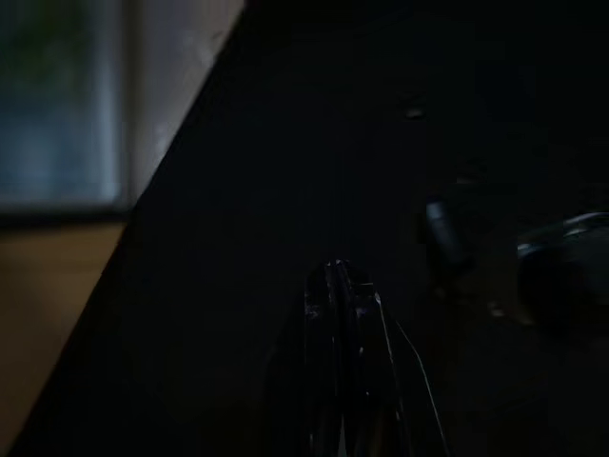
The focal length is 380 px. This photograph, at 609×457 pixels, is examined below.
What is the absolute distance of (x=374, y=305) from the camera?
8.1 cm

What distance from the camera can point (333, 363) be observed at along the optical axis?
70mm

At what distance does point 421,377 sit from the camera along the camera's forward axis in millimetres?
69

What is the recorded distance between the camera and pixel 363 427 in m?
0.063

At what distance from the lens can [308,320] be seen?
3.22 inches

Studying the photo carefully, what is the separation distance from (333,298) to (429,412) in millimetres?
30

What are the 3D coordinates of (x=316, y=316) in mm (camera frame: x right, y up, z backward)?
(3, -19, -83)

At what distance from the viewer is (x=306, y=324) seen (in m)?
0.081

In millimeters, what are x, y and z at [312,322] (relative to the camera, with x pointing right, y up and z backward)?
(2, -20, -81)

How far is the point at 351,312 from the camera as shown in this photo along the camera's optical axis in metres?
0.080

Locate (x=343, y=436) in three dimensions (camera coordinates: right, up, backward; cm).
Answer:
(0.6, -3.4, -6.3)

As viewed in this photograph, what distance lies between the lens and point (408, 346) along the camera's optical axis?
7.6cm

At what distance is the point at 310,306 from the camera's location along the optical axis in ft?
0.282
